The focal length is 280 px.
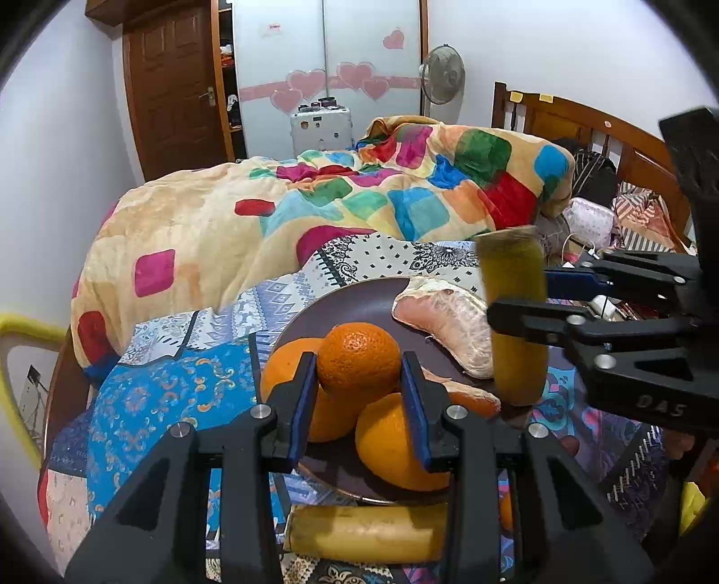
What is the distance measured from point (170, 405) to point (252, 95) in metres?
1.94

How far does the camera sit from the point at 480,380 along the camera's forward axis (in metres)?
0.18

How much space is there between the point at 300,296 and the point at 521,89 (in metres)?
1.62

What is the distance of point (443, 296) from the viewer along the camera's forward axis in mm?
224

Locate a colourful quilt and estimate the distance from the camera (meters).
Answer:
(360,198), 0.530 meters

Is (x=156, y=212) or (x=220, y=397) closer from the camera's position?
(x=220, y=397)

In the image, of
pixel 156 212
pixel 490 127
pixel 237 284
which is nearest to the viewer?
pixel 237 284

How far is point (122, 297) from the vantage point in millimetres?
368

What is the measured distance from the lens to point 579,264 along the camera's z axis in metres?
0.53

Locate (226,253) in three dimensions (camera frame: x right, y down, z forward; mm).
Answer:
(-217, -59, 410)

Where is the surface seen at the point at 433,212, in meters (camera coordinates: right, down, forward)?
(0.142, -0.152, 0.513)

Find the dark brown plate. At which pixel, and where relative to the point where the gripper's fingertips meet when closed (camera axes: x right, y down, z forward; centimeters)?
[355,301], offset (-0.4, -2.4, 12.2)

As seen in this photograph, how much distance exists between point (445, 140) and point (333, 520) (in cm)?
80.0

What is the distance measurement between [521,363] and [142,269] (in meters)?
0.54

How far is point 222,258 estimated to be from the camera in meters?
0.41

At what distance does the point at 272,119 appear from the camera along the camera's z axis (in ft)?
5.11

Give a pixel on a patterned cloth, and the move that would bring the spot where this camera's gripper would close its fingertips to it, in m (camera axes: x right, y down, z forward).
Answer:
(148, 395), offset (-0.191, 0.061, 0.051)

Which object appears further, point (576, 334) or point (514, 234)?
point (514, 234)

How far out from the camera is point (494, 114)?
1.27m

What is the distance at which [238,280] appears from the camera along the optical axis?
39.0cm
